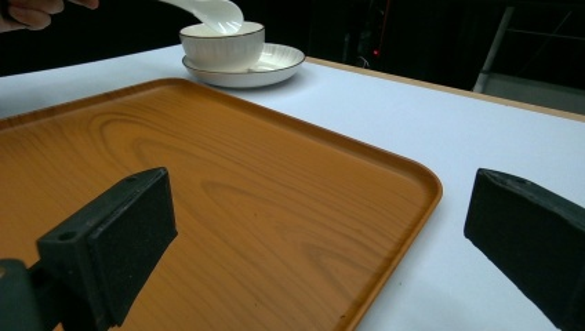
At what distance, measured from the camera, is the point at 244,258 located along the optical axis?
0.570 feet

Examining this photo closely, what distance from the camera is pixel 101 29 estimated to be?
613 mm

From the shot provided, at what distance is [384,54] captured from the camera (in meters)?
1.81

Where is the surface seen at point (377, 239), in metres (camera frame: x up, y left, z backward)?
(-0.046, -0.053, -0.186)

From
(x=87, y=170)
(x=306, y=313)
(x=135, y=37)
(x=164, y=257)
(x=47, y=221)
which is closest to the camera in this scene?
(x=306, y=313)

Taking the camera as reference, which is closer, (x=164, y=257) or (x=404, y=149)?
(x=164, y=257)

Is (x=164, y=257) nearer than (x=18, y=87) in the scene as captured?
Yes

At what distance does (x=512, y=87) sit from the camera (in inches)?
56.69

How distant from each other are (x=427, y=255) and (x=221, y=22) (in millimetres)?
405

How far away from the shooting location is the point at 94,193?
0.727ft

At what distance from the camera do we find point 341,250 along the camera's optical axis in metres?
0.18

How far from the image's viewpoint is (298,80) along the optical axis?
1.436 ft

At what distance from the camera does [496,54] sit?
143.1cm

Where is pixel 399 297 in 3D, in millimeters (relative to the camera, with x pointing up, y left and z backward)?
(-70, -57, -159)

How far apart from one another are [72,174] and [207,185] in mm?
115

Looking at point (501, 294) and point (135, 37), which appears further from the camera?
point (135, 37)

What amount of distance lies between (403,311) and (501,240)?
0.09 meters

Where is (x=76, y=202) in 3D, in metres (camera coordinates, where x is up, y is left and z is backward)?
(-0.027, 0.155, -0.214)

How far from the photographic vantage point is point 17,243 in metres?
0.18

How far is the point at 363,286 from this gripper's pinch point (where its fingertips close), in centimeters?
7.9

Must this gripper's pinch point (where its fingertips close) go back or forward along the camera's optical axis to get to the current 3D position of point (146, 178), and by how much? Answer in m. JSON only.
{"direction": "back", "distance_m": 0.030}

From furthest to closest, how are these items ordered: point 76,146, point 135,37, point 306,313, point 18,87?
point 135,37 > point 18,87 > point 76,146 > point 306,313

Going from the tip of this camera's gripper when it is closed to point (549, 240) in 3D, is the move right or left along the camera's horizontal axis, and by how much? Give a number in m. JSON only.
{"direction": "right", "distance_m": 0.050}

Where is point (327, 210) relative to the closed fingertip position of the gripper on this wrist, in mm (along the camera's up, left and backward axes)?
(-25, -16, -95)

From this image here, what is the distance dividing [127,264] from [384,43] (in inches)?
77.31

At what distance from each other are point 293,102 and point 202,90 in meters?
0.12

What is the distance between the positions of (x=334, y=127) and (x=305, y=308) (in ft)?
0.68
